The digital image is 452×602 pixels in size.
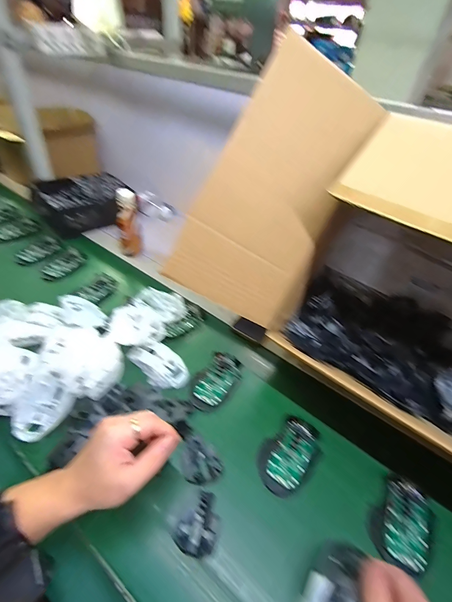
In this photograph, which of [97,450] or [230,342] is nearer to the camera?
[97,450]

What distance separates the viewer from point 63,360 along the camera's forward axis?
500 millimetres

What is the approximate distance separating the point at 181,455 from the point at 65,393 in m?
0.203

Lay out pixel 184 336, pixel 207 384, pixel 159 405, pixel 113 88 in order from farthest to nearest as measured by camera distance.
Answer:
pixel 113 88 → pixel 184 336 → pixel 207 384 → pixel 159 405

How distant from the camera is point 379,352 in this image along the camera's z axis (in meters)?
0.459

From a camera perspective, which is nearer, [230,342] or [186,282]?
[186,282]

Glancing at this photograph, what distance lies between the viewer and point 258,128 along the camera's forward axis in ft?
1.250

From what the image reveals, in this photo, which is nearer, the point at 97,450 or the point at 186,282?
the point at 97,450

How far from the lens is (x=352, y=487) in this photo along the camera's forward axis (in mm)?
445

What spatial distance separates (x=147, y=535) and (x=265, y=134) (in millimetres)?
517

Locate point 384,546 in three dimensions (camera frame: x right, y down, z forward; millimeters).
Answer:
(198, 308, 383)

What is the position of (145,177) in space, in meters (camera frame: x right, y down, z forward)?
(-0.273, -0.417, 1.034)

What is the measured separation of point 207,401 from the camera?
0.505 metres

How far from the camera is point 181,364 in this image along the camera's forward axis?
1.787ft

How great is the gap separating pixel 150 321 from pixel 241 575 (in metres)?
0.395

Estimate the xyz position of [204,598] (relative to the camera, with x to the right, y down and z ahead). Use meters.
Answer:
(-0.024, 0.327, 0.336)

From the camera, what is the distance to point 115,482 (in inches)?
12.29

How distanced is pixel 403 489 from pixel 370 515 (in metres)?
0.060

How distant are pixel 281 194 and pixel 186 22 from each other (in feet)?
3.159

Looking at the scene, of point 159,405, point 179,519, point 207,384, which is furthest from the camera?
point 207,384

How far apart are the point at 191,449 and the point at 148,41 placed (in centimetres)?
112.6

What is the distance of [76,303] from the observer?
2.018ft

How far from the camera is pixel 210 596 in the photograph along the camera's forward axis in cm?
33.7
